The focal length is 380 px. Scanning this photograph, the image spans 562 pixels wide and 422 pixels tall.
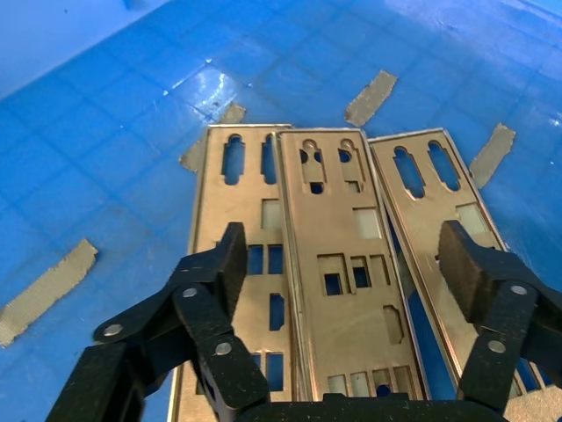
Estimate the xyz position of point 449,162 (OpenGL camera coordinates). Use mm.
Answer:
(86, 25, -188)

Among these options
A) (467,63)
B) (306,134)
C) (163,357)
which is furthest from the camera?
(467,63)

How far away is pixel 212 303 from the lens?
0.349 feet

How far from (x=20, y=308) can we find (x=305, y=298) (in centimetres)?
11.2

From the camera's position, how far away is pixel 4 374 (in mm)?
147

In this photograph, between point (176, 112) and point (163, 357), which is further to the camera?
point (176, 112)

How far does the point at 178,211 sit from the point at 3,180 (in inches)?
3.32

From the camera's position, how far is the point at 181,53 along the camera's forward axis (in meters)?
0.23

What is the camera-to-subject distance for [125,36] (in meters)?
0.24

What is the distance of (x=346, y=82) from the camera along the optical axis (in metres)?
0.22

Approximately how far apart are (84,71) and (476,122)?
8.69 inches

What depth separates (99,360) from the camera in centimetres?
9.1

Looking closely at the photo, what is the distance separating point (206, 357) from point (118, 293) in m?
0.09

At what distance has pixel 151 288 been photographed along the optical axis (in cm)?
16.1

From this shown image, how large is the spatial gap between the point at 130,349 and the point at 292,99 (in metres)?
0.15

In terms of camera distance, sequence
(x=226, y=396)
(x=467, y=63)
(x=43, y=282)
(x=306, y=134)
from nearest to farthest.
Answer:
(x=226, y=396) < (x=43, y=282) < (x=306, y=134) < (x=467, y=63)

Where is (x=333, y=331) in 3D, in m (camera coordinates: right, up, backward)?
(0.020, -0.047, -0.146)

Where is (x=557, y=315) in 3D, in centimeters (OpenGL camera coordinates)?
(7.5, -2.8, -9.7)

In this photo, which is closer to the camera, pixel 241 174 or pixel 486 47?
pixel 241 174

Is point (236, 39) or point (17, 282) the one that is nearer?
point (17, 282)

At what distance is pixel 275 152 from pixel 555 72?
18.3 cm

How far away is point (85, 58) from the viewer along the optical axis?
231mm

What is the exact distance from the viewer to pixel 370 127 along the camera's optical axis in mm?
201
